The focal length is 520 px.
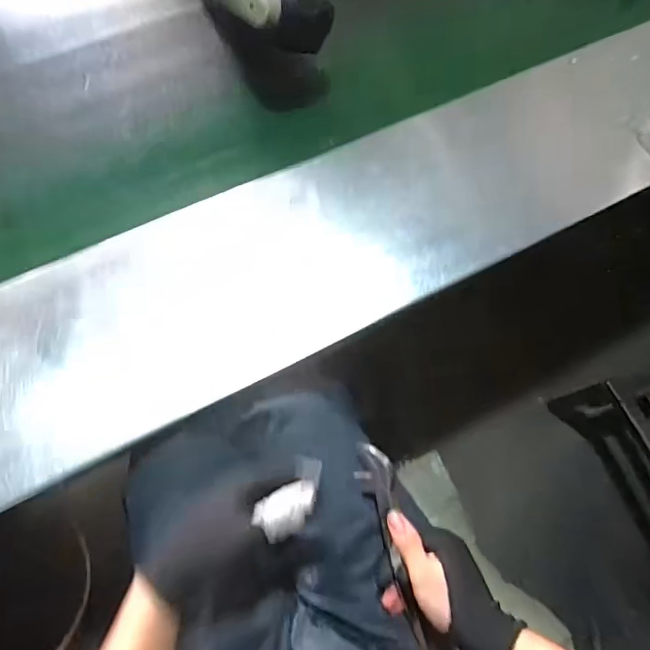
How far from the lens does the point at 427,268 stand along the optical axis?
0.619 metres

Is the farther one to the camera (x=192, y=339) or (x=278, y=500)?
(x=192, y=339)

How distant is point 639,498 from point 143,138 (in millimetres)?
1264

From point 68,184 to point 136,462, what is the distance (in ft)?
1.194

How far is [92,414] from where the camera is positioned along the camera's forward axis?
0.546 m

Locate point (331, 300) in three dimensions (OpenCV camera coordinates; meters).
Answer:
(0.006, -0.032, 0.625)

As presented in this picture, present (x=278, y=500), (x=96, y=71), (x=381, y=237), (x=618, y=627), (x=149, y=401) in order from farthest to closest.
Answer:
(x=618, y=627) → (x=96, y=71) → (x=381, y=237) → (x=149, y=401) → (x=278, y=500)

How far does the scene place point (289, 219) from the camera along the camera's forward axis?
2.075ft

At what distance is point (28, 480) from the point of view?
505mm

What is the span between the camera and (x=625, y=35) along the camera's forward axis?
755 millimetres

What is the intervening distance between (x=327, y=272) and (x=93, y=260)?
0.884ft

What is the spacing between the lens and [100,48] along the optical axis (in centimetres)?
70.5

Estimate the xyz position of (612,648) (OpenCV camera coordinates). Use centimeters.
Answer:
(65.6, 73.4, 127.1)

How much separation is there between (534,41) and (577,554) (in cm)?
116.1

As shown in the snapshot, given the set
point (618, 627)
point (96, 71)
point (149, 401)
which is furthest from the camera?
point (618, 627)

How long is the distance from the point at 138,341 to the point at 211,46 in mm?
439

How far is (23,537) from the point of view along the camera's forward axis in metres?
1.042

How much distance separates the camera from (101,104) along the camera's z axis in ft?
2.241

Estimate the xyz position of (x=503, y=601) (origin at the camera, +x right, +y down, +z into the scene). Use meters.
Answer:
(0.231, 0.357, 0.717)

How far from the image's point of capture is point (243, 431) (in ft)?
1.897

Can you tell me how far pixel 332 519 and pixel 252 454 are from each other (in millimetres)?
107

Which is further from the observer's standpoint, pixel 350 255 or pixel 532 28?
pixel 532 28

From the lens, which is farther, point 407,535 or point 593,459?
point 593,459
